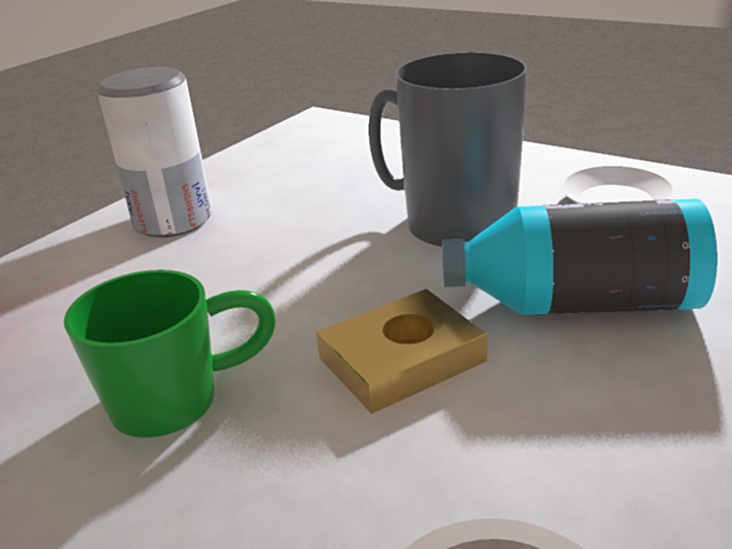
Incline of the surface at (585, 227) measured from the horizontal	27 deg
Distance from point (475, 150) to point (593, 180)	6.3 in
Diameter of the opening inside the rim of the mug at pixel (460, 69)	3.5 in
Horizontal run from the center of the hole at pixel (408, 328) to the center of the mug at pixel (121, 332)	5.7 in
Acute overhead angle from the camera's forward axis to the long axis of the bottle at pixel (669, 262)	85 deg
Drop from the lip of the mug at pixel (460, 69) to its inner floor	4.6 in
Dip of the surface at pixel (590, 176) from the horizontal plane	43 deg
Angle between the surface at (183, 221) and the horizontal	90 deg
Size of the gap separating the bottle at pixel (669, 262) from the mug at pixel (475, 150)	1.9 in
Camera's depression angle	31 deg
